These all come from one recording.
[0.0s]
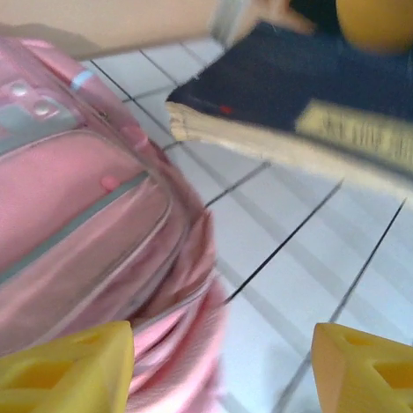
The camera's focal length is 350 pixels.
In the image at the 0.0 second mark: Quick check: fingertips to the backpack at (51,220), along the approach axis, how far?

17 cm

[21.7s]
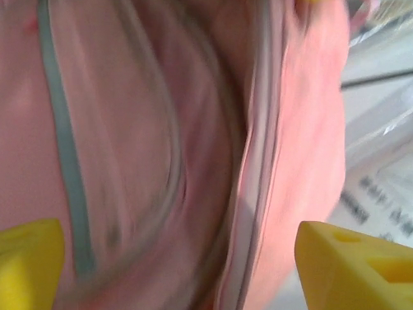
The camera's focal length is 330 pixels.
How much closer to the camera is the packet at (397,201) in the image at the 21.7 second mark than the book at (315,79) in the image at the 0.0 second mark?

5 cm

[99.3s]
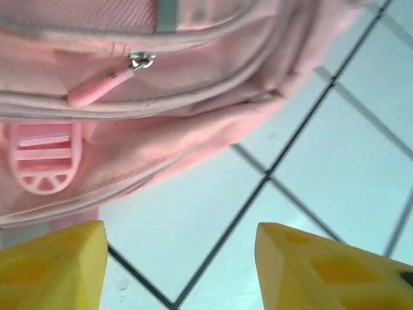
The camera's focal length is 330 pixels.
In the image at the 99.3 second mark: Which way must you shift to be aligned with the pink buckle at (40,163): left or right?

left

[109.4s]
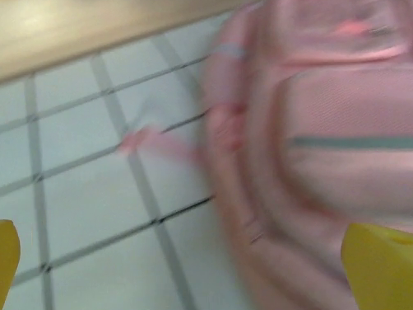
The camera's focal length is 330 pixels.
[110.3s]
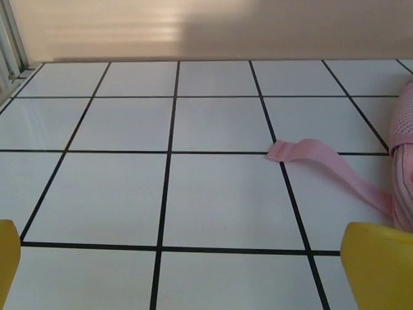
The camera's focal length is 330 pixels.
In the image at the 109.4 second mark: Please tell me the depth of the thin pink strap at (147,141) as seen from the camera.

35 cm

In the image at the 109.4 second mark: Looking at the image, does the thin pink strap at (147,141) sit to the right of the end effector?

nope

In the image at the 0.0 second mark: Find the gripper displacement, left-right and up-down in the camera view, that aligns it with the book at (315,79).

right: 6 cm, up: 5 cm

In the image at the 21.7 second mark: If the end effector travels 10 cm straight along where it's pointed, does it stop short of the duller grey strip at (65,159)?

nope

